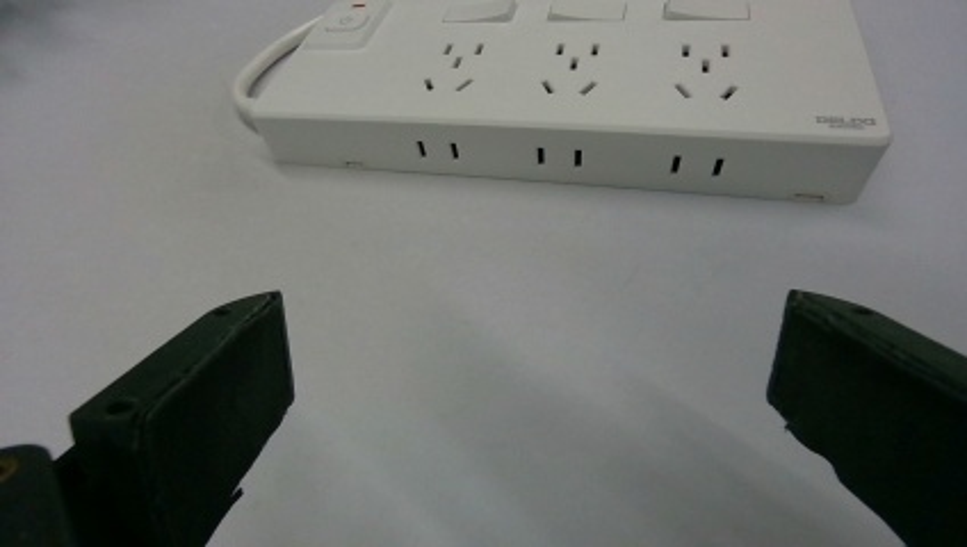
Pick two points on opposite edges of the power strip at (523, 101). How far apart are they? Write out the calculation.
Real span ≈ 21.4 cm
Endpoints: (254, 101), (879, 101)
Span in the image = 879 - 254 = 625 px
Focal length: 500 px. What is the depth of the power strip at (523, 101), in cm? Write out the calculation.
Depth = focal length * real span / span in the image = 500 * 21.4 / 625 = 17.1 cm
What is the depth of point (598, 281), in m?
0.152
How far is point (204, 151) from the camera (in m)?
0.221
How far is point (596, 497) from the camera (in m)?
0.116
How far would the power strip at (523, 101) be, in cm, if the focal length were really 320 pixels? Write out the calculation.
Depth = focal length * real span / span in the image = 320 * 21.4 / 625 = 11.0 cm
